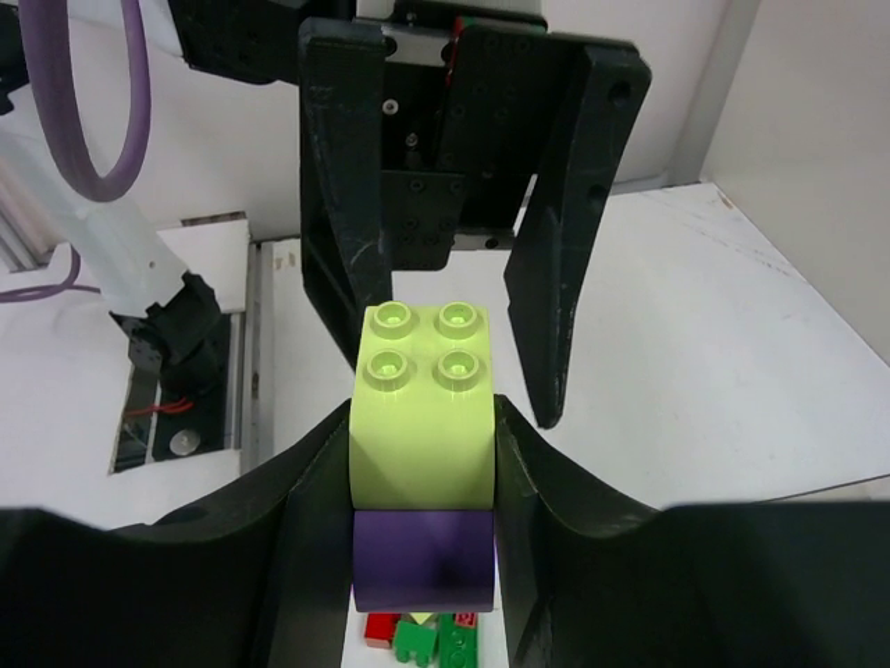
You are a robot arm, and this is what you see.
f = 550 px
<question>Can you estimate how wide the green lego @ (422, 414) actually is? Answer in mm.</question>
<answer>31 millimetres</answer>
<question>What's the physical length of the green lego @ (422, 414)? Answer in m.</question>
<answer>0.050 metres</answer>
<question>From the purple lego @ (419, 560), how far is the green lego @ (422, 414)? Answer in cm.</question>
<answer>3.2 centimetres</answer>
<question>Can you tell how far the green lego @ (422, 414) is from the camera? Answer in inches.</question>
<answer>4.8 inches</answer>
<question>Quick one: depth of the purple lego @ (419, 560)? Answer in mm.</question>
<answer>121 millimetres</answer>
